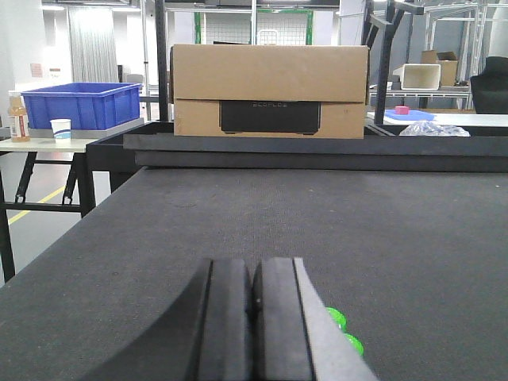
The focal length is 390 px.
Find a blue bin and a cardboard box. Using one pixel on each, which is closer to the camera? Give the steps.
Blue bin: at (80, 102), depth ≈ 146.4 cm
Cardboard box: at (270, 87), depth ≈ 91.5 cm
Compare the depths: 91.5 < 146.4
Closer: cardboard box
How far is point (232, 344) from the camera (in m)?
0.077
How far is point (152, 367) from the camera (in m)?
0.069
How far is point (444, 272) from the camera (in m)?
0.482
